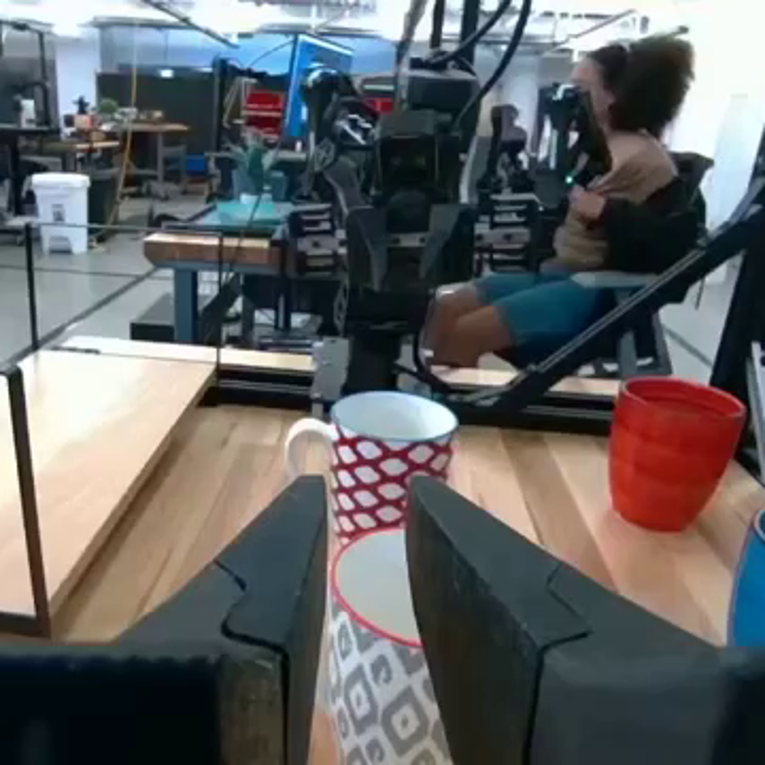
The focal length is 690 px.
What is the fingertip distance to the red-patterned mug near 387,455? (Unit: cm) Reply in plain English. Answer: Straight-line range from the fingertips to the red-patterned mug near 387,455: 33 centimetres.
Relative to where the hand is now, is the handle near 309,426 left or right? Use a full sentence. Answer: In this image, the handle near 309,426 sits on the gripper's left.
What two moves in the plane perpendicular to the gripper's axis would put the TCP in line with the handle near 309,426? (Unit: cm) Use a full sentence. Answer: The sideways and vertical offset from the gripper's axis to the handle near 309,426 is 1 centimetre to the left and 13 centimetres down.
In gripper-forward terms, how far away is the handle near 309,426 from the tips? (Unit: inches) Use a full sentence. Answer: The forward distance from the fingertips along the approach axis to the handle near 309,426 is 13 inches.
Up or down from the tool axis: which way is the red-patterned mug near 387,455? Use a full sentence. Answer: For pointing at the red-patterned mug near 387,455, the required vertical shift in the gripper's own frame is down.
